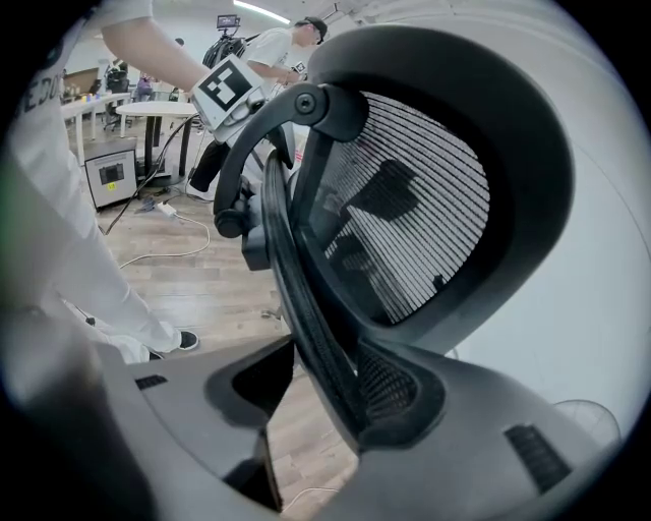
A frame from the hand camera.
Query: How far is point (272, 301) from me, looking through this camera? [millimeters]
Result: 979 mm
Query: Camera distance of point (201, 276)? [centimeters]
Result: 79.4 cm
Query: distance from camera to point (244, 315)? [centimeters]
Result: 82.5 cm
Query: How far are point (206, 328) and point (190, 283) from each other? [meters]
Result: 0.289 m
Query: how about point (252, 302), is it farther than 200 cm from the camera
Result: no
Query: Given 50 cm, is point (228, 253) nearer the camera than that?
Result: no
